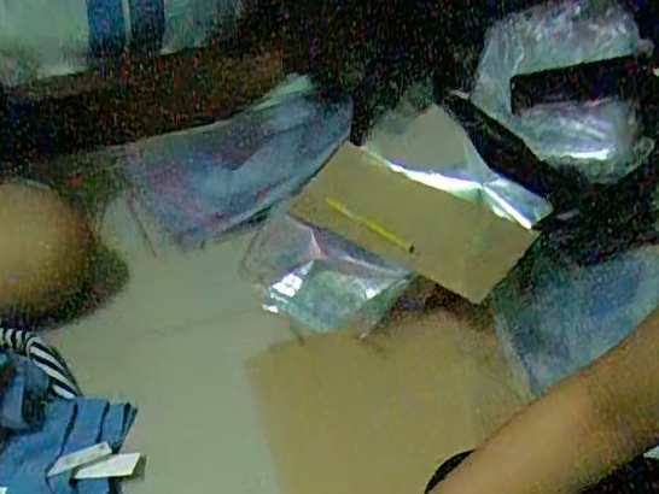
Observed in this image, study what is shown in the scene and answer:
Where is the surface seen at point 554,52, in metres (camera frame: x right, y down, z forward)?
(0.248, -0.215, 0.759)

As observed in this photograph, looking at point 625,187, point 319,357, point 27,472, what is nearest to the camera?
point 27,472

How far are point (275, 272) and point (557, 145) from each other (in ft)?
1.139

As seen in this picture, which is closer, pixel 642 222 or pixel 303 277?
pixel 303 277

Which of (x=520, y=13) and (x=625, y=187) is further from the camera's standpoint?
(x=625, y=187)

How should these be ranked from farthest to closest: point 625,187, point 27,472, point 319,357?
point 625,187
point 319,357
point 27,472

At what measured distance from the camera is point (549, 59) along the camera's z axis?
0.753 m

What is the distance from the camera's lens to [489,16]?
73.9 centimetres

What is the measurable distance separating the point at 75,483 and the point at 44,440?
6.3 cm

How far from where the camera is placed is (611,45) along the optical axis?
2.526 ft

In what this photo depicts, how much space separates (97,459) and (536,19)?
2.091 feet

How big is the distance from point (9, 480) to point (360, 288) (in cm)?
37.6

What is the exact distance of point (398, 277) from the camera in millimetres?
706

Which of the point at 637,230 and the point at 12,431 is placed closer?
the point at 12,431

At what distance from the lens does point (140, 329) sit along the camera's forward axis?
2.794 ft

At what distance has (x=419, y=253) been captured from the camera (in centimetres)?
74.3

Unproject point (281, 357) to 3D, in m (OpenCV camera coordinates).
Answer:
(-0.050, 0.116, 0.727)

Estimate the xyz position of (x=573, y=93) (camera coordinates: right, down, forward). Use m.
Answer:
(0.272, -0.171, 0.768)

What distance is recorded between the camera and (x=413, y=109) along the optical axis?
744mm

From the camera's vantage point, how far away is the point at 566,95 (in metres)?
0.764

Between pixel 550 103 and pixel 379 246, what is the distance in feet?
0.834

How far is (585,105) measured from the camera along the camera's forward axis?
0.776 metres

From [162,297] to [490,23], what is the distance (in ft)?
1.590
